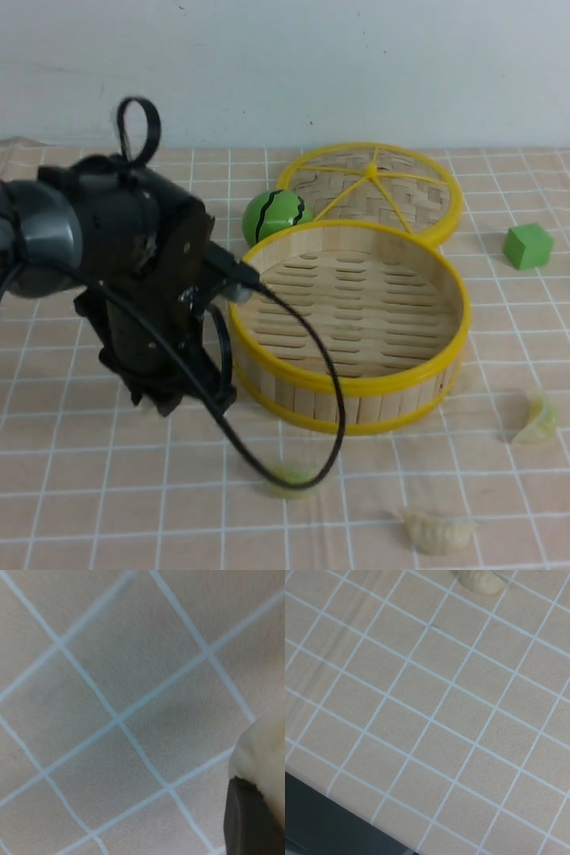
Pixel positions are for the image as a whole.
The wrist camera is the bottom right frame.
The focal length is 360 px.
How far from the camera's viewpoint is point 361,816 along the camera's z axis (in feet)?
1.124

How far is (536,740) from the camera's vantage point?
33.0cm

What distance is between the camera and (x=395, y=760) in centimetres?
34.4

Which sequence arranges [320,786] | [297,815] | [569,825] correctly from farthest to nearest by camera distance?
1. [297,815]
2. [320,786]
3. [569,825]

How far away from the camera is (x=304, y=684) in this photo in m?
0.367

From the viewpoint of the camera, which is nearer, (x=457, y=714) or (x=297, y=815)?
(x=457, y=714)

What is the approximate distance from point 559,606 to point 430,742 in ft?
0.613

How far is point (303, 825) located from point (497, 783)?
37.2cm

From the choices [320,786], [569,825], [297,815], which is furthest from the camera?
[297,815]

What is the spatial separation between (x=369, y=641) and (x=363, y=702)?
60 millimetres

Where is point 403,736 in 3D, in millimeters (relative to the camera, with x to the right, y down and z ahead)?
(-22, 23, 347)

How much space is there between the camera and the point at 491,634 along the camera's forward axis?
0.352 meters

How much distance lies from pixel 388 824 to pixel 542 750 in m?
0.159

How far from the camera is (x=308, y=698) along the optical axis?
364 millimetres

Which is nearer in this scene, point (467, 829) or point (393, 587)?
point (467, 829)

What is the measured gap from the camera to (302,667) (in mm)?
370

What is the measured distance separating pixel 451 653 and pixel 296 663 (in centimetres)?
15.0

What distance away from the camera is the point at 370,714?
0.354 metres

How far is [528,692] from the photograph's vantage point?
33.8 centimetres

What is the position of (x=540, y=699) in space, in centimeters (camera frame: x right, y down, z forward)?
(10.8, -1.3, 33.6)

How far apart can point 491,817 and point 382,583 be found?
0.254 meters

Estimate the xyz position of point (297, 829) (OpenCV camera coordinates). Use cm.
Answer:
(-19.6, 17.8, 57.7)

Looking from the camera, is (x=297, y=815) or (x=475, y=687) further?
(x=297, y=815)
